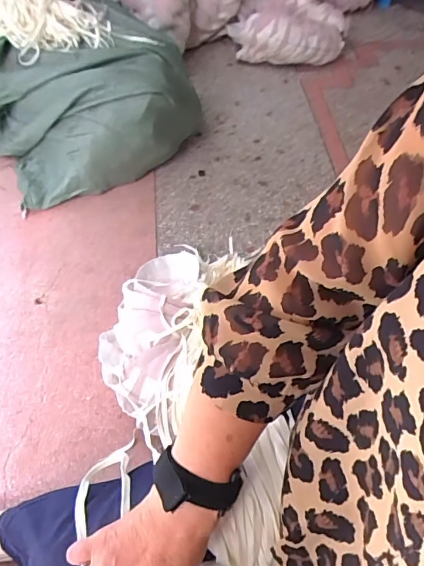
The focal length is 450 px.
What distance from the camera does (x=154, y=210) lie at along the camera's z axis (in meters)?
1.278

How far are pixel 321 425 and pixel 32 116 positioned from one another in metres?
1.230

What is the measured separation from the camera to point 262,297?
0.908ft

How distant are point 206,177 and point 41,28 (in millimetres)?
566

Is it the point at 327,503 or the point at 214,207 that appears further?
the point at 214,207

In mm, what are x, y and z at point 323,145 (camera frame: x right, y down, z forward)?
(363, -445, 1495)

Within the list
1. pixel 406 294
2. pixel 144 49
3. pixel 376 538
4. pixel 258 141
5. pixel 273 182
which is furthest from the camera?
pixel 258 141

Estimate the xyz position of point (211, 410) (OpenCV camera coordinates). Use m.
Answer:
(0.000, 0.084, 0.290)

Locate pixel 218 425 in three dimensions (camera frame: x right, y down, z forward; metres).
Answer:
(0.004, 0.096, 0.291)

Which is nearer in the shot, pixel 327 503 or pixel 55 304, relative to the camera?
pixel 327 503

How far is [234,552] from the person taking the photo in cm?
37.5

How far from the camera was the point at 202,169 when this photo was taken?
1.399 metres

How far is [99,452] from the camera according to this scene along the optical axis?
0.851 metres

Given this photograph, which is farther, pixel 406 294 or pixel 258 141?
pixel 258 141

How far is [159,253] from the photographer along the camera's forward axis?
1.181 meters

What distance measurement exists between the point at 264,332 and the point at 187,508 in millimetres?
139

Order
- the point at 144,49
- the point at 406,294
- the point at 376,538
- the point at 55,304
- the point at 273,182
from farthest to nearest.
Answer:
1. the point at 273,182
2. the point at 144,49
3. the point at 55,304
4. the point at 376,538
5. the point at 406,294

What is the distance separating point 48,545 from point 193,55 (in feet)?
5.955

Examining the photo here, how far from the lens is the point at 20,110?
48.78 inches

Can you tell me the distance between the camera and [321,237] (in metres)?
0.252

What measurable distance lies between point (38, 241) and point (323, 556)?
1098mm

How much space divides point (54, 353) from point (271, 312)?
82.0 centimetres

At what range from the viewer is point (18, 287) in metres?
1.103
